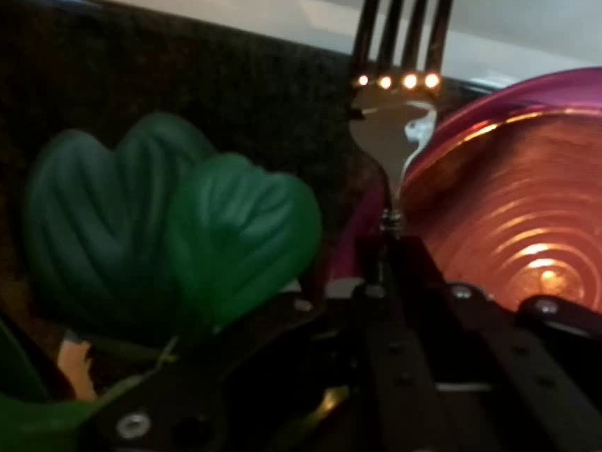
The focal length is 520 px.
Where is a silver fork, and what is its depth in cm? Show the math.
Position in the image: (393, 104)
Edges: (355, 87), (436, 99)
Size in the image = √((436 − 355)² + (99 − 87)²) = 82 px
Actual size ≈ 2.5 cm
Distance = focal length × actual size / size in the image = 520 × 2.5 / 82 = 15.9 cm
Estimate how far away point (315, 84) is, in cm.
19.6
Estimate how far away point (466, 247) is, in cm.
20.2
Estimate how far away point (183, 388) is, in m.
0.09
